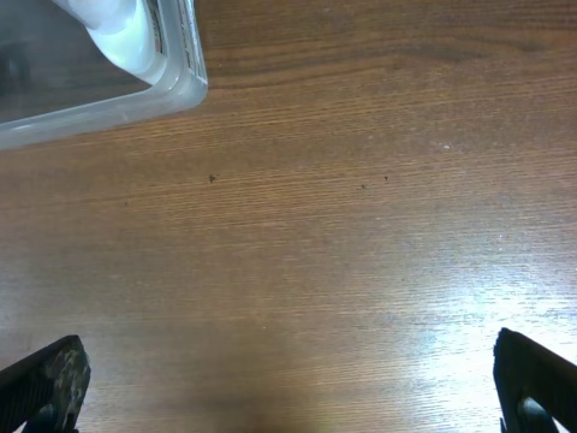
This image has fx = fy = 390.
Would you say the spot at pixel (112, 221) sits under 430 millimeters away from the camera? Answer yes or no. Yes.
Estimate how far the spot at pixel (238, 392) lies from the spot at pixel (60, 260) in the physical scene. (in millimeters) The distance is about 186 millimeters.
What is the distance between the camera and the spot at pixel (60, 260), in millimeters? Somewhere near 318 millimeters.
depth of the spot at pixel (385, 350)
(in millimeters) It's 316 millimeters away.
If I'm looking through this camera, how far away is the spot at pixel (238, 392), in millimeters? About 328 millimeters.
